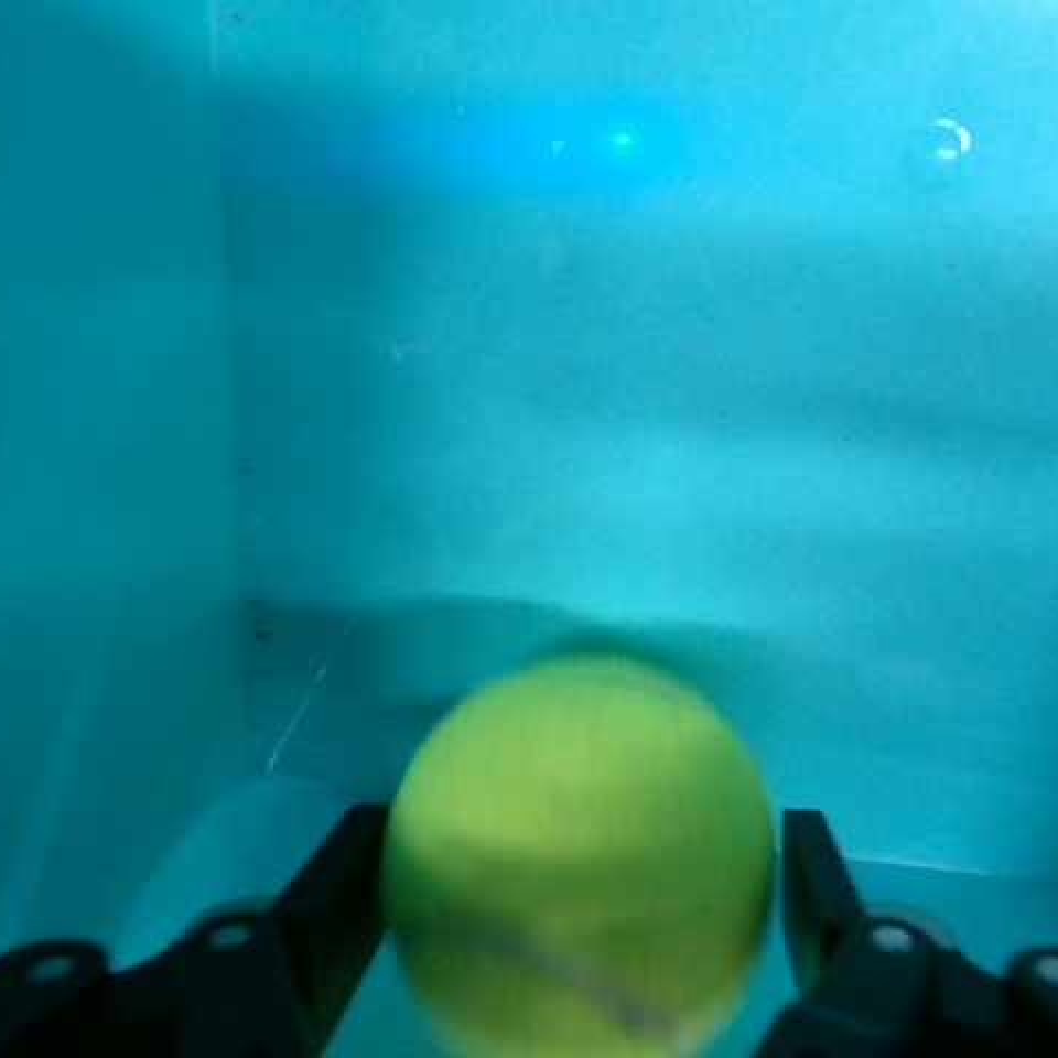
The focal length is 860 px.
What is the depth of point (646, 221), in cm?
13.9
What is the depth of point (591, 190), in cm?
13.7
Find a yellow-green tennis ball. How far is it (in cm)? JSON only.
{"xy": [578, 869], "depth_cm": 12.9}
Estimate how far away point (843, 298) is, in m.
0.145
